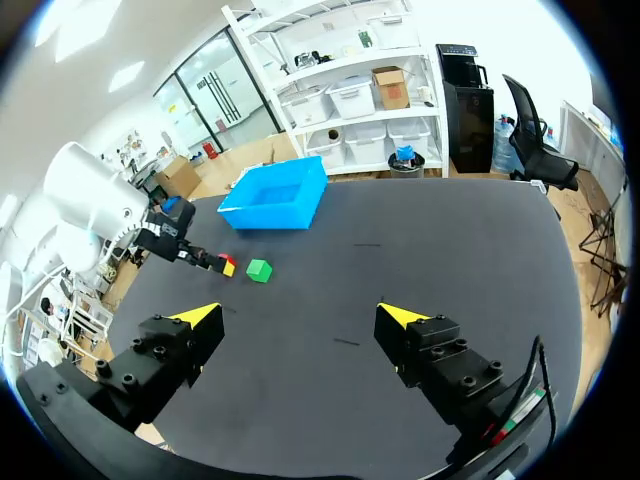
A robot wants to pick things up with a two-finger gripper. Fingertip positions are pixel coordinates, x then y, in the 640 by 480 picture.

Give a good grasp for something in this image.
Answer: [[244, 277], [280, 269]]

